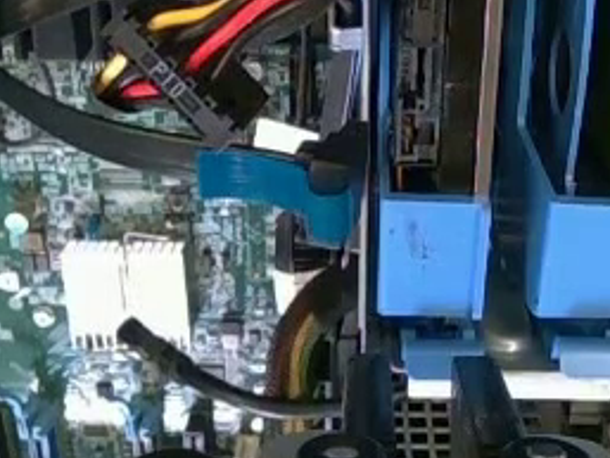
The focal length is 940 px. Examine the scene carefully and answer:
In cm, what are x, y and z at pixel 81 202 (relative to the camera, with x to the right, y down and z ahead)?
(-8.0, -1.0, 34.4)

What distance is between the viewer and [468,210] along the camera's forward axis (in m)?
0.181

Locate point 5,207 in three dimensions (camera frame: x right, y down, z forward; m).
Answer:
(-0.108, -0.008, 0.346)

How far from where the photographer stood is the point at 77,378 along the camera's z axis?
381 millimetres

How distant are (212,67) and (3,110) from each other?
215 millimetres

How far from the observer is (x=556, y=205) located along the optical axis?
0.181m

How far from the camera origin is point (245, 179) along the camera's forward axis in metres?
0.138

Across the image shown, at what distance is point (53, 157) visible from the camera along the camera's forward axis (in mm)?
335

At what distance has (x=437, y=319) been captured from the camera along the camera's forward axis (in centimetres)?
19.7

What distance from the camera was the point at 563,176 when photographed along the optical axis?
0.204 m

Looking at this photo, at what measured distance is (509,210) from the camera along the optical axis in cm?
20.4

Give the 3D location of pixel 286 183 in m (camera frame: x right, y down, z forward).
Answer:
(-0.003, -0.007, 0.136)

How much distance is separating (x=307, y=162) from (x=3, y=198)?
23.7cm

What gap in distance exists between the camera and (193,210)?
343 millimetres
